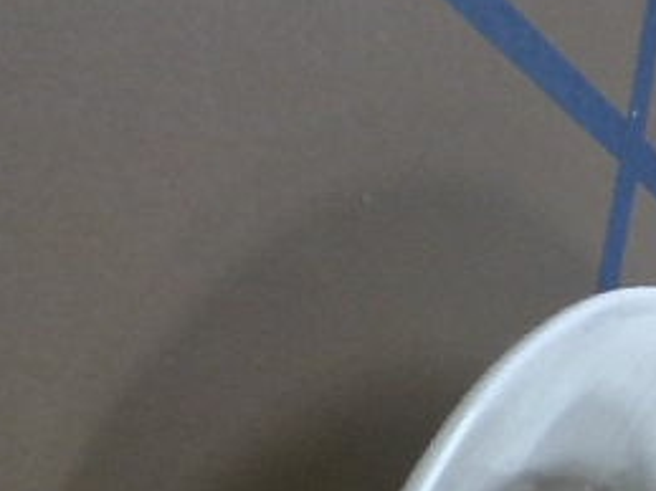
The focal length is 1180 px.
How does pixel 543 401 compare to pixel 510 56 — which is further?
pixel 510 56

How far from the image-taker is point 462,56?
8.73 inches

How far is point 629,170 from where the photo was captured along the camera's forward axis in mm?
278

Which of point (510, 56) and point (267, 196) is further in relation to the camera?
point (510, 56)

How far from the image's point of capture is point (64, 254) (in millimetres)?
147

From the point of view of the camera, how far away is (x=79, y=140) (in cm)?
15.0

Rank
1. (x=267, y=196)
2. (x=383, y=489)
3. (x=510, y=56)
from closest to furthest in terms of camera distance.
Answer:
(x=267, y=196) → (x=383, y=489) → (x=510, y=56)

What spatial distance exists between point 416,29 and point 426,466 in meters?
0.09

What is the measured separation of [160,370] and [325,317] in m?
0.04

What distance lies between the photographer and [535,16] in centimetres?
24.3

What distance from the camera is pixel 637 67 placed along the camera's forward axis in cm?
28.0

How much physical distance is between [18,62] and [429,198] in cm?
9.1

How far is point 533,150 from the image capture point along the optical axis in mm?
242

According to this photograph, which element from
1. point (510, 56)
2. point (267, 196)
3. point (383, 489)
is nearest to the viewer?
point (267, 196)

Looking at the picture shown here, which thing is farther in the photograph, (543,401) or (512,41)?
(512,41)

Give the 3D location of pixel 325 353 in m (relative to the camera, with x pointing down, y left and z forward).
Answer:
(0.017, 0.000, 0.189)

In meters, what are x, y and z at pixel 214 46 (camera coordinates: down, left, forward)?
(-0.028, 0.016, 0.170)

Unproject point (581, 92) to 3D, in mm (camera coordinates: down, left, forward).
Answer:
(-31, -52, 259)

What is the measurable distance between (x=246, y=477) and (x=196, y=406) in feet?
0.05

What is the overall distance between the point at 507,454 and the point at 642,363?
0.126ft

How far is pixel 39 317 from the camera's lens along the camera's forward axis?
14.3 centimetres

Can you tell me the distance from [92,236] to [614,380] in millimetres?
101

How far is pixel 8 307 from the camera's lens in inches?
5.50
